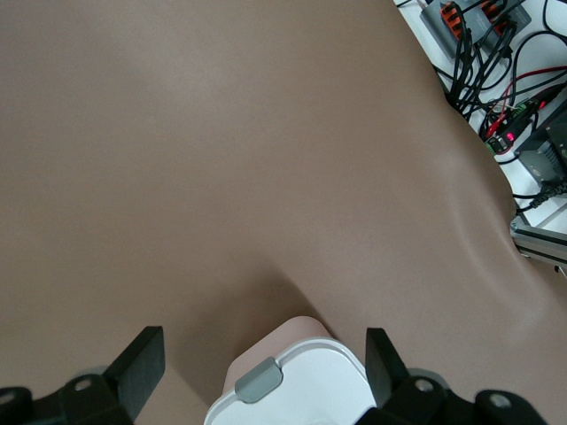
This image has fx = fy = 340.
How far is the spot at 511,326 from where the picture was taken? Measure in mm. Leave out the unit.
657
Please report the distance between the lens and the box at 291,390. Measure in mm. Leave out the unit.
455
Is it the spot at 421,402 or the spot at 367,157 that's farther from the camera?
spot at 367,157
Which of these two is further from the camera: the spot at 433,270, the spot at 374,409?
spot at 433,270
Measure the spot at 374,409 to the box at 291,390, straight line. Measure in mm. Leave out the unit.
410
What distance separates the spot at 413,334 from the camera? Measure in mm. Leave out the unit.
637
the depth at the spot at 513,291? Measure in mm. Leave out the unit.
640
